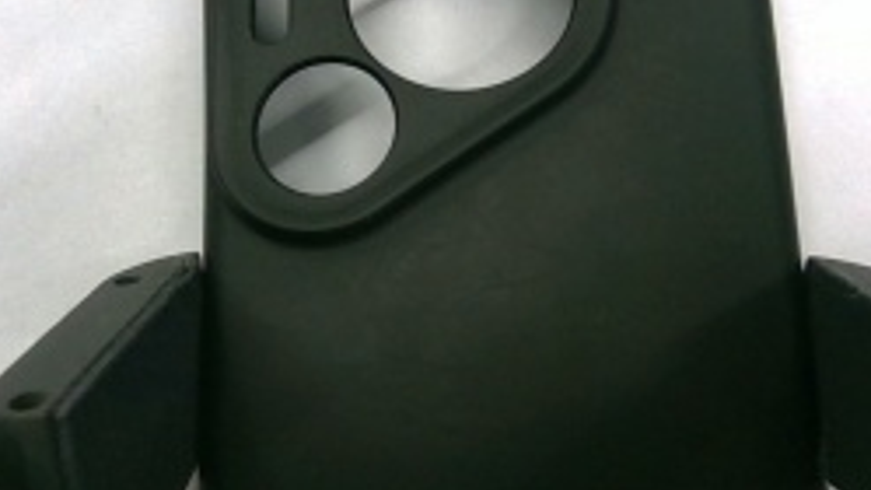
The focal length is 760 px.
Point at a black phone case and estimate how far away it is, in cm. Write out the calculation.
Pixel: (512, 484)
Opposite edges: (208, 245), (795, 245)
Size in the image = 795 - 208 = 587 px
Actual size ≈ 6.9 cm
Depth = focal length · actual size / size in the image = 760 · 6.9 / 587 = 8.9 cm
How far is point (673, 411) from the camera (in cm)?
8.7
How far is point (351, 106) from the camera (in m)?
0.09
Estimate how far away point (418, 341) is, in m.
0.09
